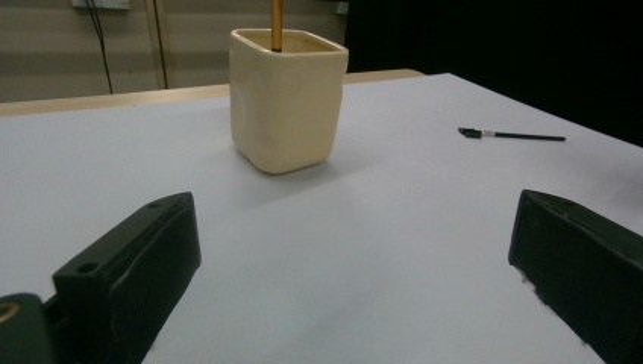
Q1. Any idea how wide the cup seen at (287, 99) is (millimeters)? Answer in a sentence.
A1. I'd put it at 97 mm.

Q2. Where along the depth axis is the cup seen at (287, 99), counting from the camera (millimeters)? Tell me briefly.
A2. About 256 mm from the camera.

Q3. Say the depth of the brush seen at (511, 137). (in millimeters) Tell me briefly.
A3. Depth: 454 mm.

